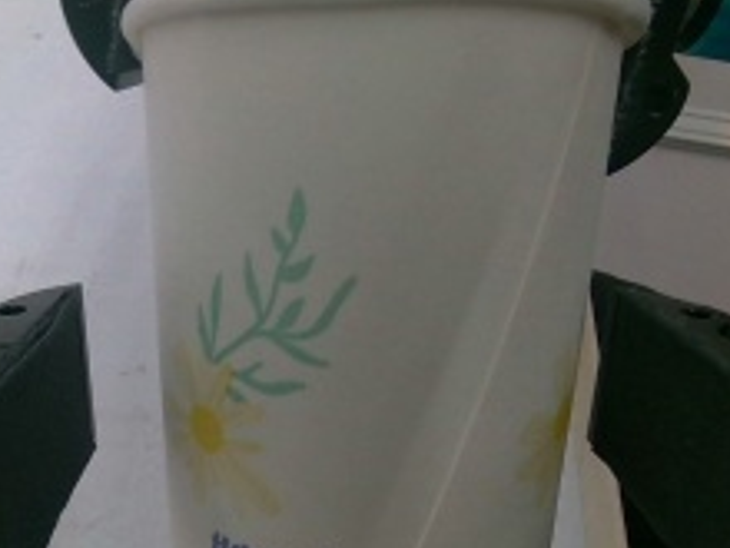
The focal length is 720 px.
Of pixel x=48, y=337 and pixel x=74, y=74, which is a longer way from the camera? -> Pixel x=74, y=74
Of pixel x=545, y=433 and pixel x=721, y=204, which is a longer way from the camera? -> Pixel x=721, y=204
Distance of pixel x=237, y=446 from the lens? -> 7.2 cm
How far back from the lens is pixel x=296, y=483? -> 7.0 cm
Tell me how far into the scene pixel x=525, y=539 sits, measured from the camera. -> 7.9 cm
